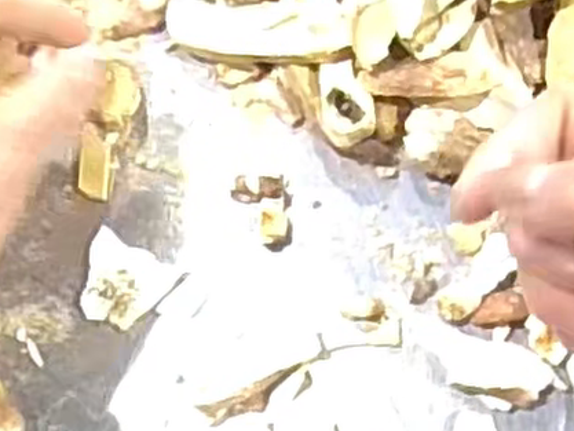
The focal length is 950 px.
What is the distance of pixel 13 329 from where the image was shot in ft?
1.14

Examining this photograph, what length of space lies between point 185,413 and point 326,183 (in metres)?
0.10

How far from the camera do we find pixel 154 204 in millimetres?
355

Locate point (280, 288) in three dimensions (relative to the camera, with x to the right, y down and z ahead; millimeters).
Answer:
(-2, 26, 341)

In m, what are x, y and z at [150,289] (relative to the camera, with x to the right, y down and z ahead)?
(-0.048, 0.027, 0.341)

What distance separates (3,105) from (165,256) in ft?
0.27

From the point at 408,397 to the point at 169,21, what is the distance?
0.16 m

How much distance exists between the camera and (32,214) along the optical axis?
35.4 centimetres

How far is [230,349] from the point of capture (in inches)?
13.14

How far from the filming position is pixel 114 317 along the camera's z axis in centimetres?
34.0

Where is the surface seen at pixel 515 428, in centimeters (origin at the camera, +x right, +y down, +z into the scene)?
(7.9, 7.4, 31.9)

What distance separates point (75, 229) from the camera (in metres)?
0.35

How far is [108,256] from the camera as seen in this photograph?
0.34 metres

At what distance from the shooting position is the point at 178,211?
352mm

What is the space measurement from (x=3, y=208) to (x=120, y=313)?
69 mm

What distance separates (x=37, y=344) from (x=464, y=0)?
194 millimetres

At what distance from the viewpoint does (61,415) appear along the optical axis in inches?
13.28

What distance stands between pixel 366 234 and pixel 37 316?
0.398 ft
